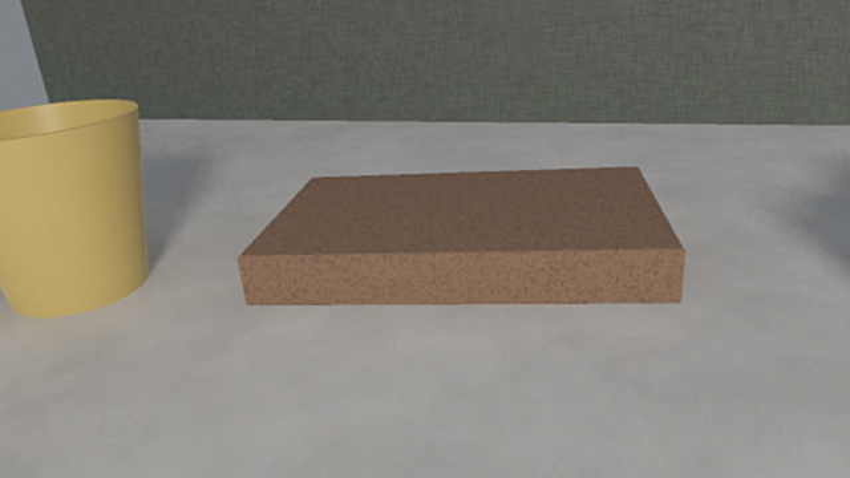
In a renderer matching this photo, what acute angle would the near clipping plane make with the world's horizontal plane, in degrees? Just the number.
68

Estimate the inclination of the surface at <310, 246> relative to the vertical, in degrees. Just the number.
90

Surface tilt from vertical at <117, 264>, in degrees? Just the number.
9

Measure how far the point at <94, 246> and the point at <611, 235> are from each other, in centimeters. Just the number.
21.8

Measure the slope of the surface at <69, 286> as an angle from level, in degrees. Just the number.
81

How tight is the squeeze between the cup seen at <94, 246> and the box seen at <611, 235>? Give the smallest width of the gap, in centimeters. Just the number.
5.6

